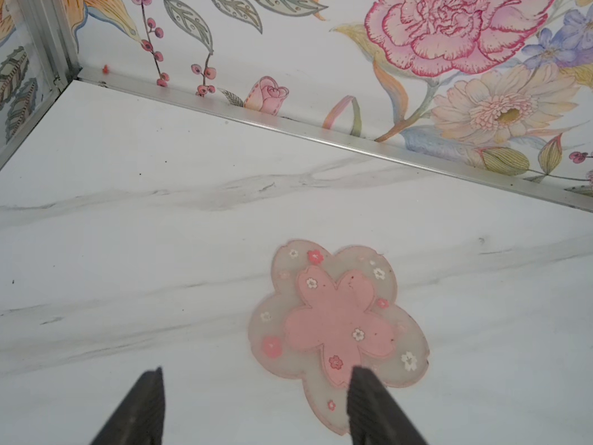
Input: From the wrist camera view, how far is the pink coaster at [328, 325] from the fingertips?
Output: The gap is 9.9 in.
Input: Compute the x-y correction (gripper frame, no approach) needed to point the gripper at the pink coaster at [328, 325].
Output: It's 2.4 in to the right and 6.6 in down.
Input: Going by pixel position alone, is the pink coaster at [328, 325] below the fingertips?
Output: No.
